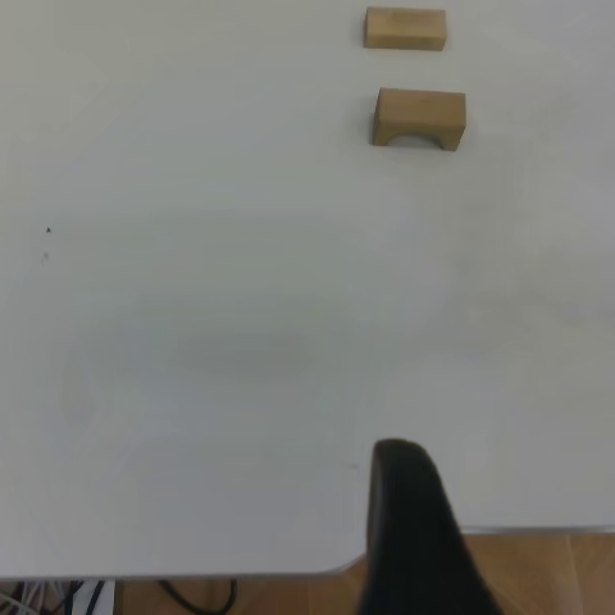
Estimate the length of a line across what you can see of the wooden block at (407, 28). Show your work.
Real span ≈ 6.1 cm
Opposite edges: (365, 27), (446, 30)
Span in the image = √((446 - 365)² + (30 - 27)²) = 81 px
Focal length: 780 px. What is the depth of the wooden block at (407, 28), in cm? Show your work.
Distance from the camera = focal length × real span / span in the image = 780 × 6.1 / 81 = 58.7 cm
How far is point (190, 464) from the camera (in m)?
0.474
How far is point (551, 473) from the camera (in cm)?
46.7
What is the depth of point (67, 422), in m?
0.488
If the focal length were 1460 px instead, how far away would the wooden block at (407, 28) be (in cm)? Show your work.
Distance from the camera = focal length × real span / span in the image = 1460 × 6.1 / 81 = 110.0 cm
